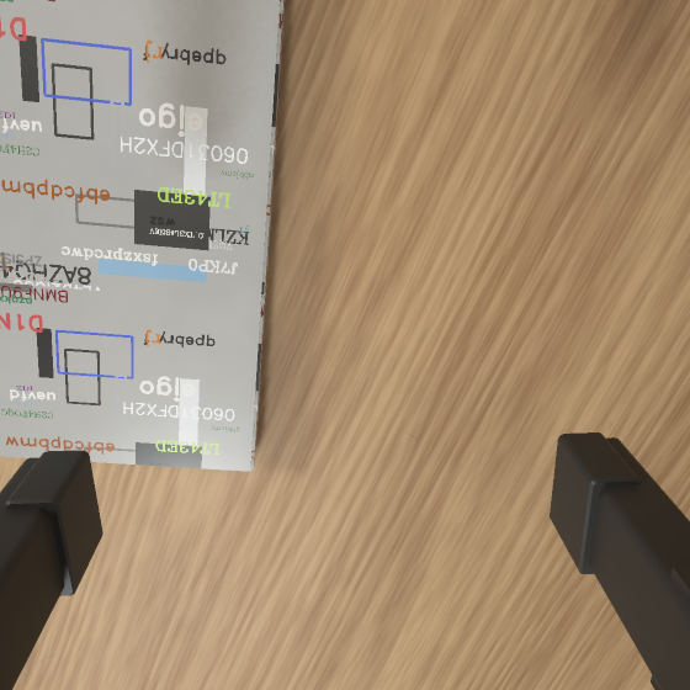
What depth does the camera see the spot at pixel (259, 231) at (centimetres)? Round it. Its depth is about 21 cm.
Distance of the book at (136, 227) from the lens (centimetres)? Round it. Depth: 21 cm.
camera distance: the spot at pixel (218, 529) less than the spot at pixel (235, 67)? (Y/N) N
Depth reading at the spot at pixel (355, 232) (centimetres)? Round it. 22 cm from the camera.
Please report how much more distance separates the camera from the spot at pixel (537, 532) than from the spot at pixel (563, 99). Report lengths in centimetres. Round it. Close to 6 cm.
